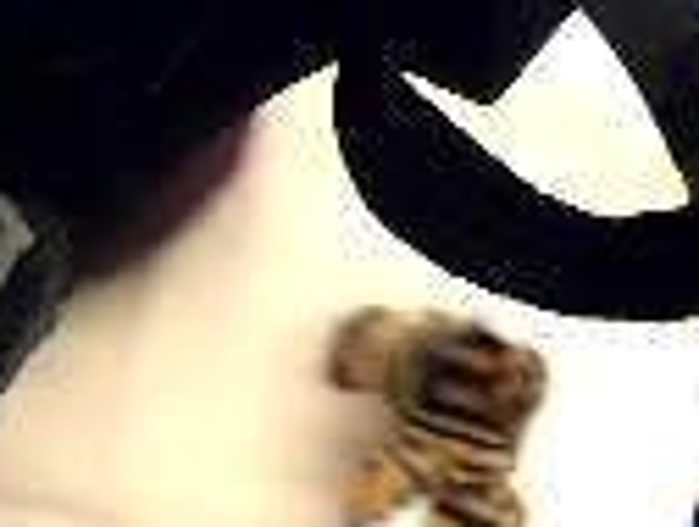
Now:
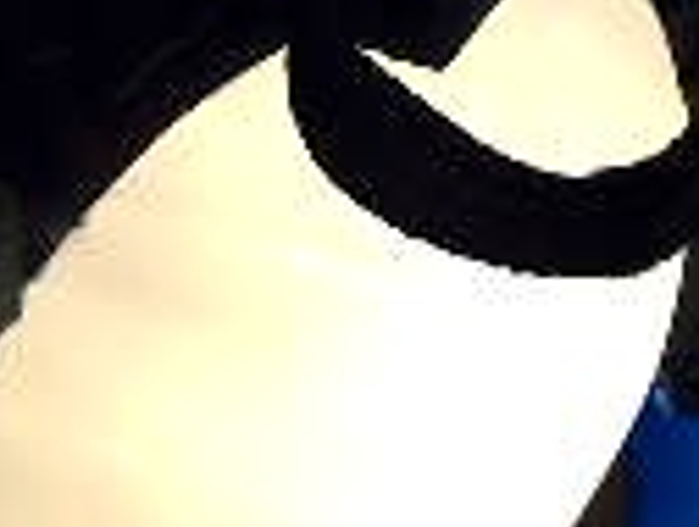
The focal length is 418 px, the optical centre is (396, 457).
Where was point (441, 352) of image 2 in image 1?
out of view
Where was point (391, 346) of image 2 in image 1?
out of view
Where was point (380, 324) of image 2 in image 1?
out of view
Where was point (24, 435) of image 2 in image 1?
out of view
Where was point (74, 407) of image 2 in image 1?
out of view
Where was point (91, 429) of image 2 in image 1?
out of view
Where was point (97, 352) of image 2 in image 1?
out of view
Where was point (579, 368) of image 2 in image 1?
out of view
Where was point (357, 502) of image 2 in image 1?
out of view
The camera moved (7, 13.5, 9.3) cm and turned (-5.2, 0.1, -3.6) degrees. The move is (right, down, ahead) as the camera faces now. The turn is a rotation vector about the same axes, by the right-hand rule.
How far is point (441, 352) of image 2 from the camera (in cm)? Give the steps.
Match in image 1: out of view, so can't triangulate
Estimated depth ≈ 18.1 cm
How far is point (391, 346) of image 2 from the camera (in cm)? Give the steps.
Match in image 1: out of view, so can't triangulate
Estimated depth ≈ 17.2 cm
